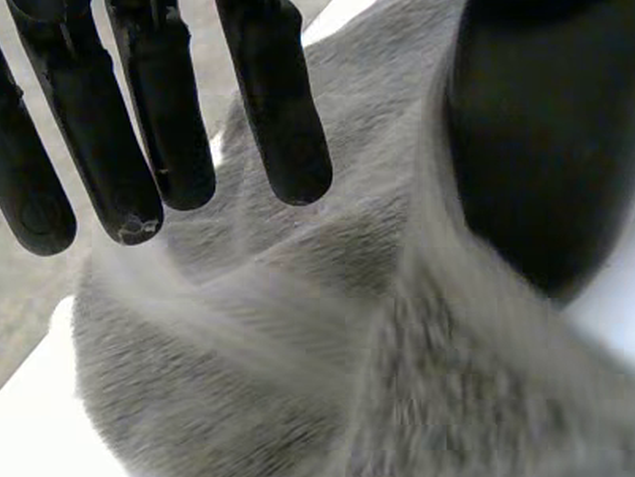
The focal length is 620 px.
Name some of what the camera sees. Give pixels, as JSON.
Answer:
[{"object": "towel", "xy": [371, 415]}]

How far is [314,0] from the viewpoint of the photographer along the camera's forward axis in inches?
29.47

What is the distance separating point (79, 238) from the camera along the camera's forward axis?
578mm

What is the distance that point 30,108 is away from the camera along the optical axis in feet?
1.851

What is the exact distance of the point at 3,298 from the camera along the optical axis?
53.5 cm
